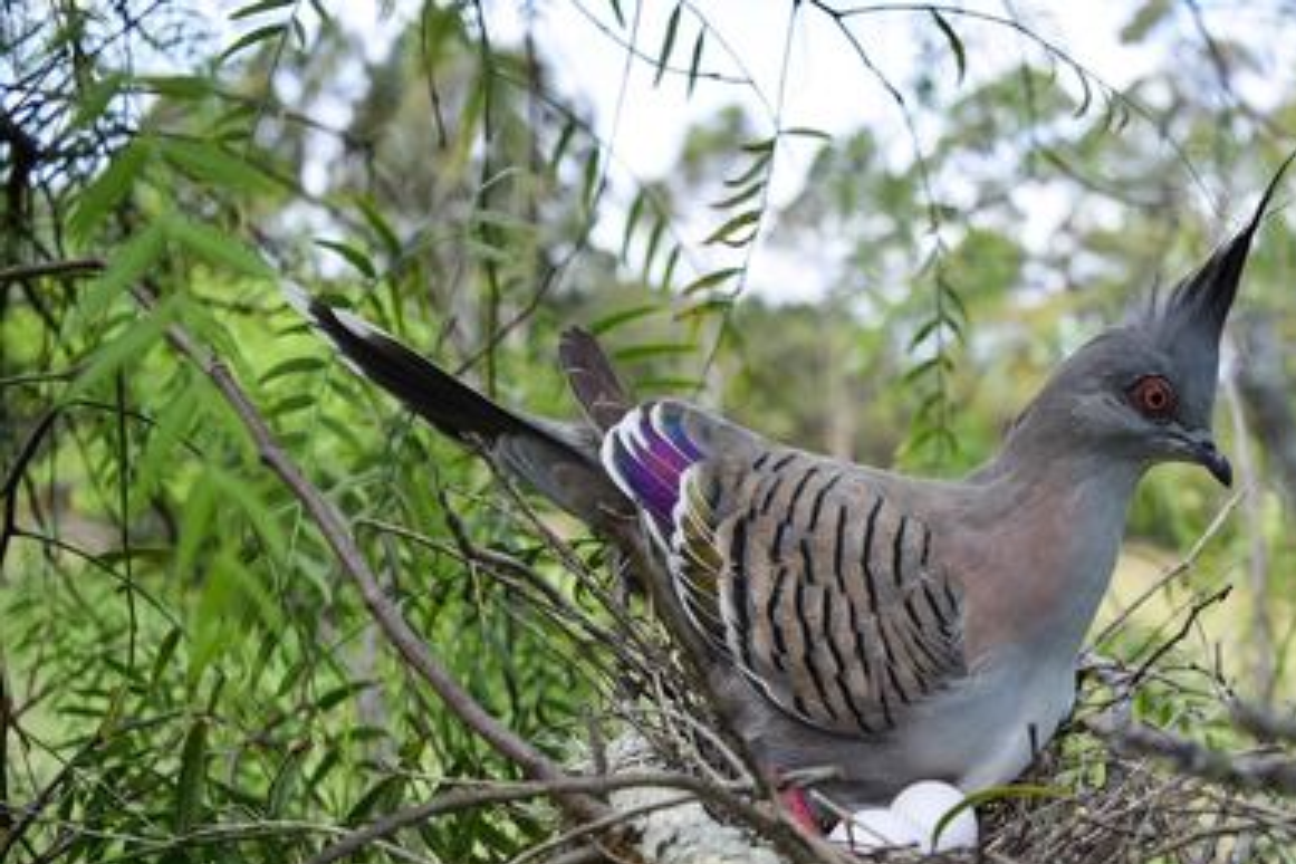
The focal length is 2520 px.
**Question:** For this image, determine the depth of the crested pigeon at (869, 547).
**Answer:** about 77.8 cm

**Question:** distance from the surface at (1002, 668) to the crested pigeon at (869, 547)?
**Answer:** about 5.6 cm

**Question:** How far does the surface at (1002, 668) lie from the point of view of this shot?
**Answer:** about 76.9 cm

